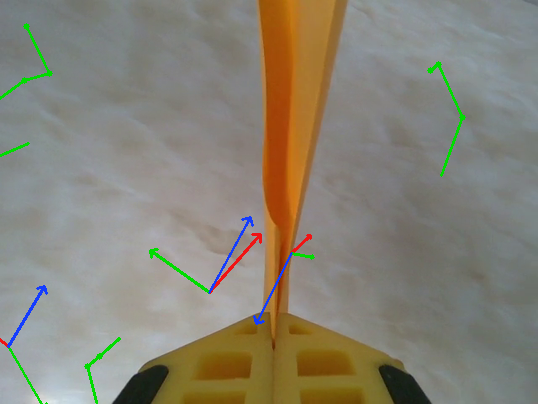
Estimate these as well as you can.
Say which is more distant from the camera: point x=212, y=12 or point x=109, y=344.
point x=212, y=12

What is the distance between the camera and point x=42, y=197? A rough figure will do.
12 inches

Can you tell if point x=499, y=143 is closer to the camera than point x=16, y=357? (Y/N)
N

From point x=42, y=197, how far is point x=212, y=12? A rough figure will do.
11 inches

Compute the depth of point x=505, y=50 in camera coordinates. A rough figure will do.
14 inches

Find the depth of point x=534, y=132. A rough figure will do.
13 inches

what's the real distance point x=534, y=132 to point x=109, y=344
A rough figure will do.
17 inches

